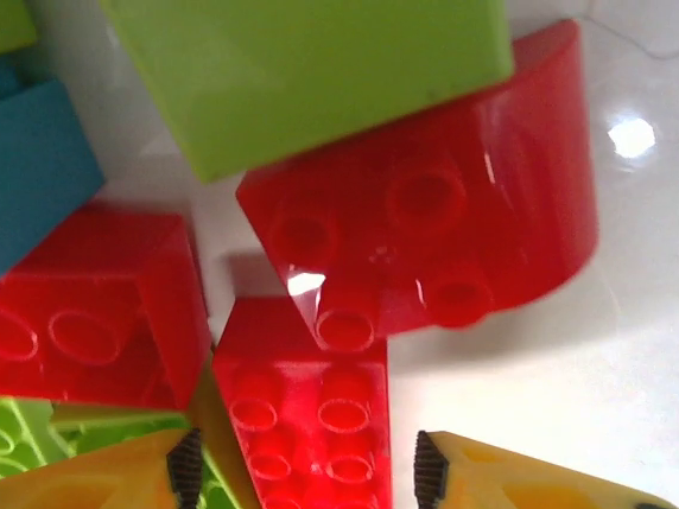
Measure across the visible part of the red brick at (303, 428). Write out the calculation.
True size ≈ 3.0 cm
Edges: (234, 431), (388, 426)
Apparent size = √((388 − 234)² + (431 − 426)²) = 154 px
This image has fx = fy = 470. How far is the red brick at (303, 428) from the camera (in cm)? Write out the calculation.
Distance = focal length × true size / apparent size = 470 × 3.0 / 154 = 9.2 cm
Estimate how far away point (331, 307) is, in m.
0.067
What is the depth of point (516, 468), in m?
0.073
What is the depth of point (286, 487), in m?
0.102
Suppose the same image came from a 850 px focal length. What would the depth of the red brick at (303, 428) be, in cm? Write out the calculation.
Distance = focal length × true size / apparent size = 850 × 3.0 / 154 = 16.6 cm
